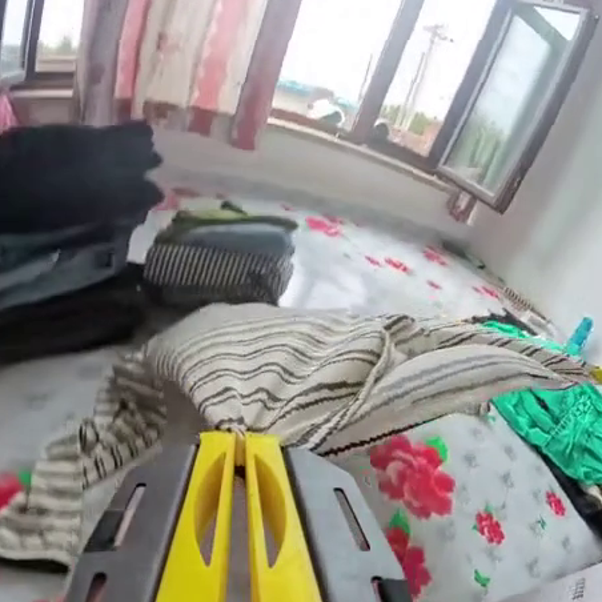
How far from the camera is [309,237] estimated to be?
177.2 cm

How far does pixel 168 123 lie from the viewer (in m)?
1.755

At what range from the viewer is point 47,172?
1.994ft

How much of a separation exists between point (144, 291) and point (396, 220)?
1969mm

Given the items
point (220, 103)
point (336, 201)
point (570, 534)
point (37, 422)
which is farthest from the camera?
point (336, 201)

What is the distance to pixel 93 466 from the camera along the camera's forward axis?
0.460 metres

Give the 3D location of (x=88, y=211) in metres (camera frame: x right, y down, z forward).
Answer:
(-0.409, -0.207, 0.690)

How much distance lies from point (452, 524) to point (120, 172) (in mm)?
995

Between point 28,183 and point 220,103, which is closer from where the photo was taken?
point 28,183

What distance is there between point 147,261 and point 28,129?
1.269ft

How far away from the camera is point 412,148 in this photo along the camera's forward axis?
2634 mm

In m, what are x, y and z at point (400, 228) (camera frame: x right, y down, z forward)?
(0.650, -0.500, 2.515)

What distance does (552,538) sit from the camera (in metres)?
0.732

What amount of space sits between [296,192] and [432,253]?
0.914 m

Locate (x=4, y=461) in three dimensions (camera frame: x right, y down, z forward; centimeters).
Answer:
(-48.0, 22.3, 44.1)

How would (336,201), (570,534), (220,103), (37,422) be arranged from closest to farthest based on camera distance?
(37,422), (570,534), (220,103), (336,201)

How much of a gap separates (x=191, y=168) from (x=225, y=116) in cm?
31.9

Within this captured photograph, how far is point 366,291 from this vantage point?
4.878ft

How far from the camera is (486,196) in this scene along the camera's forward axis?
2.298 m

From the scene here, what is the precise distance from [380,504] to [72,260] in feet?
2.627

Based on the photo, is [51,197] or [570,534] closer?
[51,197]

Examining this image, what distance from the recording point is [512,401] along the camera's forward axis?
1.118 metres
